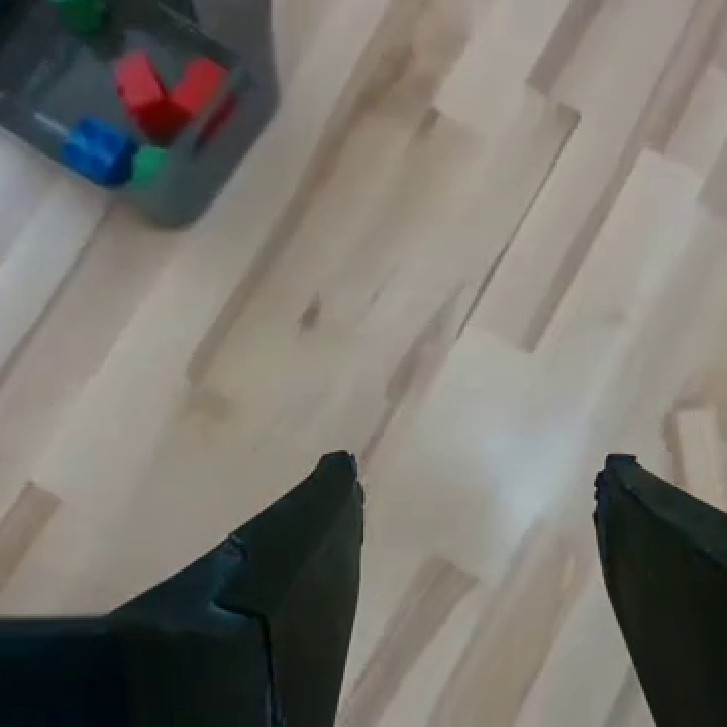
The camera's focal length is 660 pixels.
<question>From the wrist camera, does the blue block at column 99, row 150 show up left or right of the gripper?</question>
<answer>left</answer>
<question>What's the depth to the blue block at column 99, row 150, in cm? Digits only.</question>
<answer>38.1</answer>
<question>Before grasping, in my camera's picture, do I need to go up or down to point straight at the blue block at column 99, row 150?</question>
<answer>up</answer>
